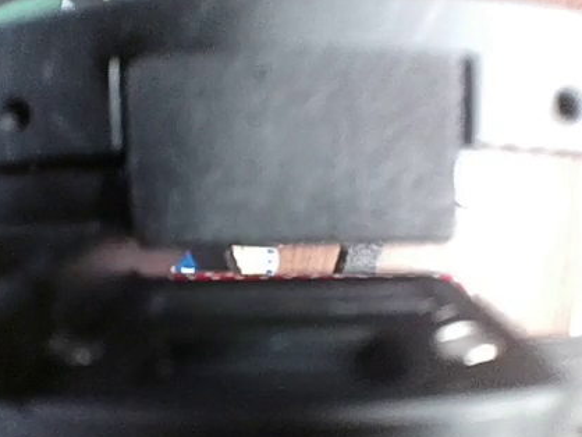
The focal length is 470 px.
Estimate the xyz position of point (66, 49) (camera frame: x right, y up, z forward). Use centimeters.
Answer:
(-1.8, 1.4, 3.4)

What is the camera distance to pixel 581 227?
0.284 meters

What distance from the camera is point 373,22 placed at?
0.113 ft

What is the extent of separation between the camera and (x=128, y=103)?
0.036 metres

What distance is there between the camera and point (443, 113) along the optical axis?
37 millimetres

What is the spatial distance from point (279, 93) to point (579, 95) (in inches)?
1.05

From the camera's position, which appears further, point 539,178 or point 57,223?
point 539,178

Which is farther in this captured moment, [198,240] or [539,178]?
[539,178]

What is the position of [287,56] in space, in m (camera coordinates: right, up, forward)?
(0.000, 0.013, 0.035)

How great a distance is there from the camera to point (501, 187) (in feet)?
0.940

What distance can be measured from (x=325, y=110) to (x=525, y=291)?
290mm

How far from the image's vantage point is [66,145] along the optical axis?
0.036m

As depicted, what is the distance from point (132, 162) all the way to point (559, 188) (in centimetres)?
31.8

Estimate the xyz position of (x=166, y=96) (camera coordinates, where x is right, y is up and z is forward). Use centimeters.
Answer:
(-1.0, 1.0, 3.6)

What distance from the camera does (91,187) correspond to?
1.51 inches

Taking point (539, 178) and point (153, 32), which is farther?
point (539, 178)

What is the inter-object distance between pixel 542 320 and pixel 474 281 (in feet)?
0.191

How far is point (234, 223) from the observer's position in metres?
0.040

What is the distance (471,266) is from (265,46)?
0.901 feet

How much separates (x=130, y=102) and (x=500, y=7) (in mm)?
31

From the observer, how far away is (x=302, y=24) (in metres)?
0.034
